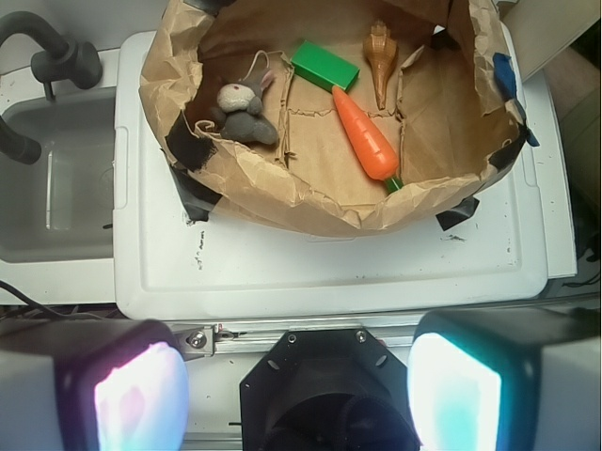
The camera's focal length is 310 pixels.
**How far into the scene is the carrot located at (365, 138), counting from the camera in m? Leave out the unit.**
0.266

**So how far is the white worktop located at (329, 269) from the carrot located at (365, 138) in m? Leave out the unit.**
0.119

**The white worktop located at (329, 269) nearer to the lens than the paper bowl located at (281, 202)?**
no

